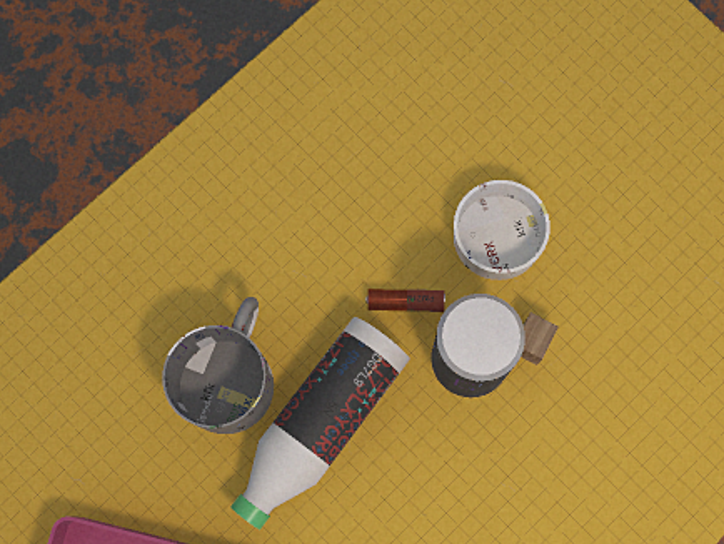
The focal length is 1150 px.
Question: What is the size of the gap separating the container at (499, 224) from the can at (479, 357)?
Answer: about 3.7 centimetres

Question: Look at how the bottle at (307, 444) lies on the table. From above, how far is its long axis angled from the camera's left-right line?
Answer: about 53 degrees

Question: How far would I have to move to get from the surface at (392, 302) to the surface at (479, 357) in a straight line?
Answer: about 13.7 centimetres

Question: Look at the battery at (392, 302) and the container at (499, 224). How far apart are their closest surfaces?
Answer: about 3.0 centimetres

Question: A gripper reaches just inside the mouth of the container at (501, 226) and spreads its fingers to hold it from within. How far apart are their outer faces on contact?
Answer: about 7.5 centimetres

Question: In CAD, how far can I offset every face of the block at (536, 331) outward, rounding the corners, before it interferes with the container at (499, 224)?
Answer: about 3.7 centimetres

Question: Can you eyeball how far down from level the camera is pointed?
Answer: about 77 degrees

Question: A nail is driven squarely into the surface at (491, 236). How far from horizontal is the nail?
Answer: about 90 degrees

